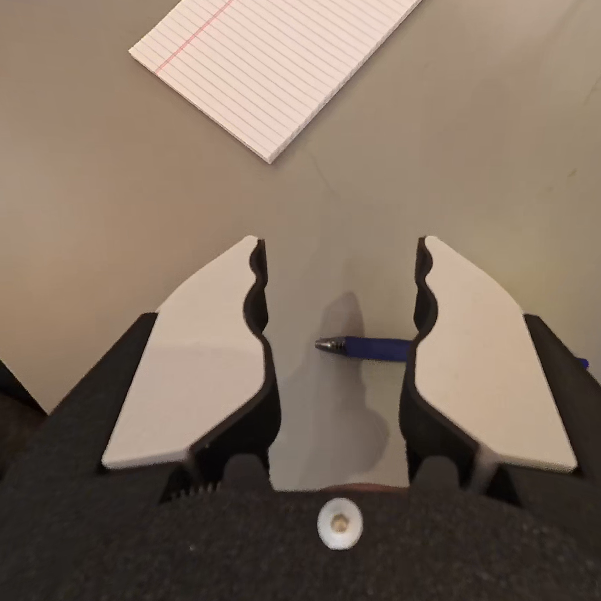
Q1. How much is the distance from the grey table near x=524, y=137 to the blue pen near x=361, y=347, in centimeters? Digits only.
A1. 16.3

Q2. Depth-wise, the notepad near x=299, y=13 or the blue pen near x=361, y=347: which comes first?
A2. blue pen

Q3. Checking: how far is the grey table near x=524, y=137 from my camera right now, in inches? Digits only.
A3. 8.0

